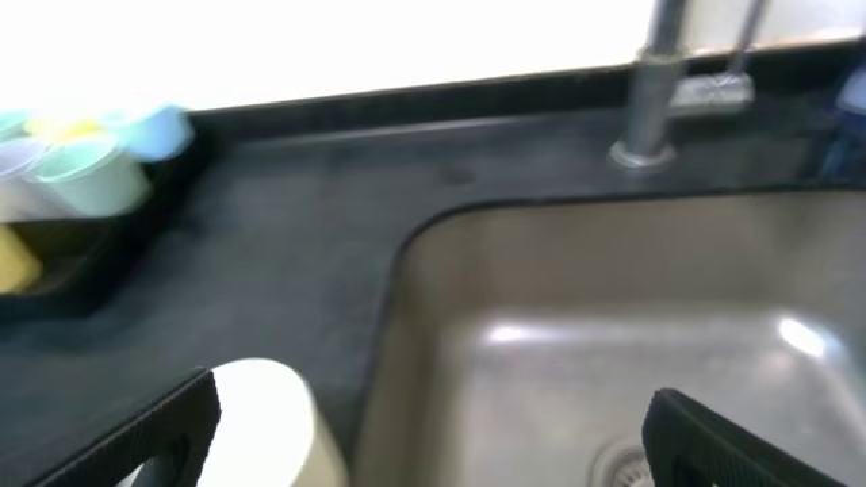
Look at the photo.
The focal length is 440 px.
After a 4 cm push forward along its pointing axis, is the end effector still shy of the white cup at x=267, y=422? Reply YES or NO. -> YES
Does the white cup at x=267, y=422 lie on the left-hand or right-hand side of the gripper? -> Pretty sure it's left.
